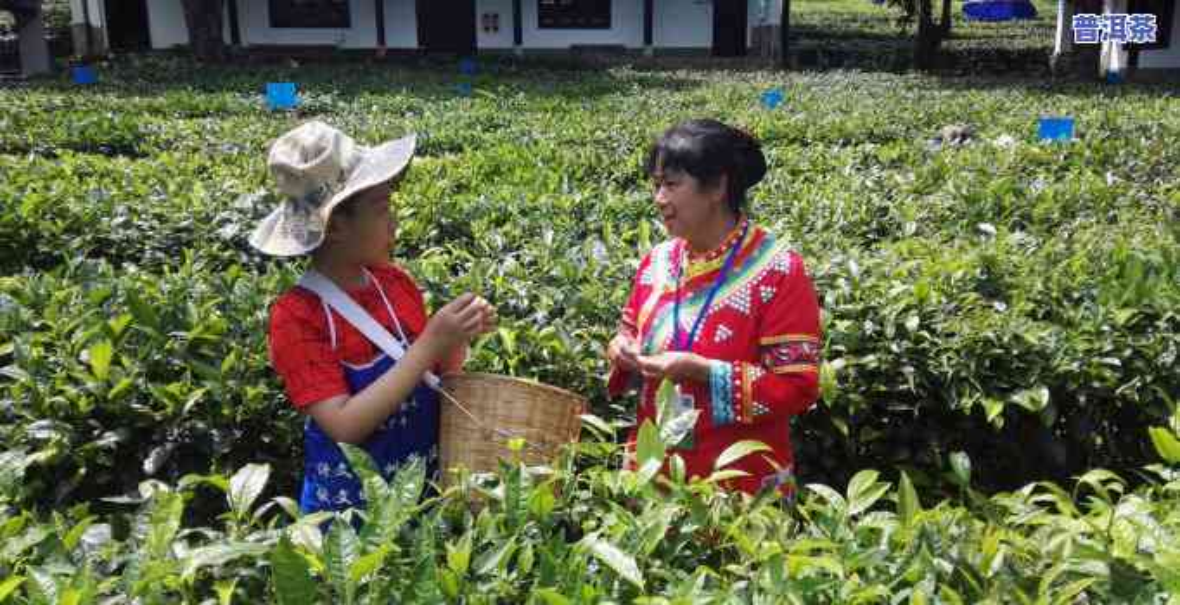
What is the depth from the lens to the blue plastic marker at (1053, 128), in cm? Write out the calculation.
Edge pixels: (1037, 128), (1074, 128)
True size parallel to the image plane ≈ 26.0 cm
Apparent size = 1074 − 1037 = 37 px
Focal length ≈ 1020 px
Depth = focal length × true size / apparent size = 1020 × 26.0 / 37 = 716.8 cm
